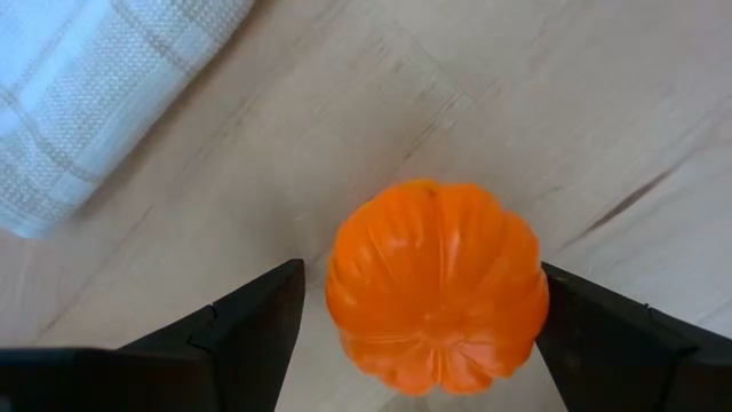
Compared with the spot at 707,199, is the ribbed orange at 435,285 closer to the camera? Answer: yes
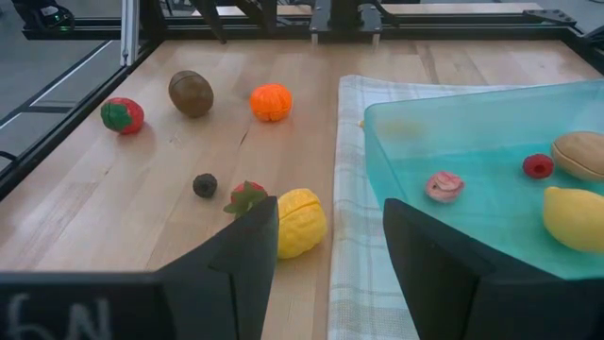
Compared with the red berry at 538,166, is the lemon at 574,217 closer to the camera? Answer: yes
